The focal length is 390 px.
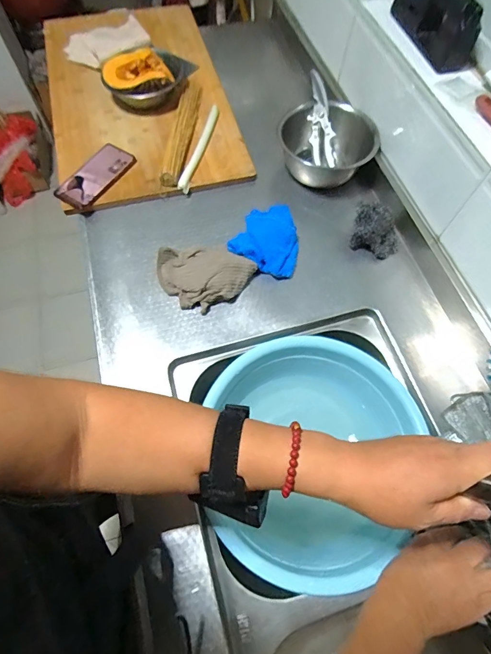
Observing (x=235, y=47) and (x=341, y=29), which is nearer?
(x=341, y=29)

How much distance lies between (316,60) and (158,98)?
15.37 inches

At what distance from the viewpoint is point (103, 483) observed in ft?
1.00

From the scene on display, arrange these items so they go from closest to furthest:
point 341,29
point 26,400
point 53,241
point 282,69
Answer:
point 26,400, point 341,29, point 282,69, point 53,241

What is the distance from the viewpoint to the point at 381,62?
74.5 cm

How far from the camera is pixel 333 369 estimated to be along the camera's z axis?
0.69 meters

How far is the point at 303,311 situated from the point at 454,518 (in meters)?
0.41

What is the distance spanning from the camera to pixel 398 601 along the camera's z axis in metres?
0.41

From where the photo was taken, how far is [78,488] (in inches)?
11.77

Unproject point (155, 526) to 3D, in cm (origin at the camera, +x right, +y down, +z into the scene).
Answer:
(-11.8, 26.0, 52.0)

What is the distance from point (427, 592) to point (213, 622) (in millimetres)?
254

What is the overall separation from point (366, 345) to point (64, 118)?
0.83 m

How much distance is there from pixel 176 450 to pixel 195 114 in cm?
75.3

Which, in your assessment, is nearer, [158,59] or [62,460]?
[62,460]

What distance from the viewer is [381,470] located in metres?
0.30

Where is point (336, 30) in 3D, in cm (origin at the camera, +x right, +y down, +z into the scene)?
(19.8, -64.9, 80.7)

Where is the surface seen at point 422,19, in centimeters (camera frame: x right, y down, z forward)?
(29.5, -51.3, 61.5)

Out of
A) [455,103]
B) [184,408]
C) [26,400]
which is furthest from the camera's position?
[455,103]

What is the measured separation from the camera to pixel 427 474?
29.1 centimetres

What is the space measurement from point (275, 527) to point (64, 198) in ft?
2.21

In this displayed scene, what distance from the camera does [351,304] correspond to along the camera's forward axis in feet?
2.21

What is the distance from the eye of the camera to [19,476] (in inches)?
10.51

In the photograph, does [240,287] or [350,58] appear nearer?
[240,287]
